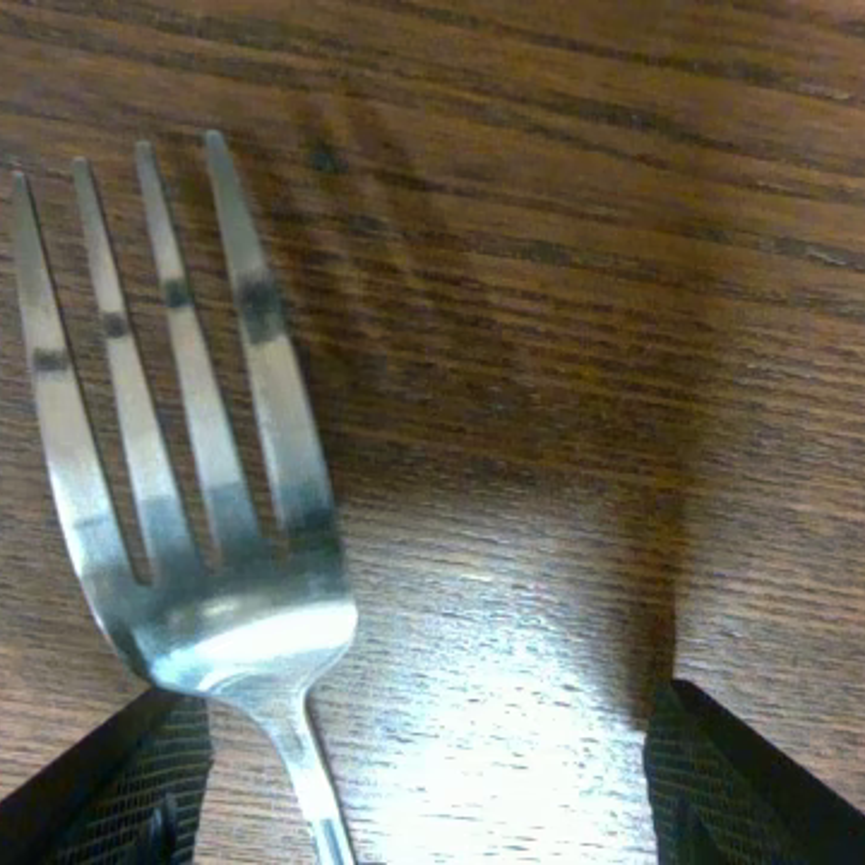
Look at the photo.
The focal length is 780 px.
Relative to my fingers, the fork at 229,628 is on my left.
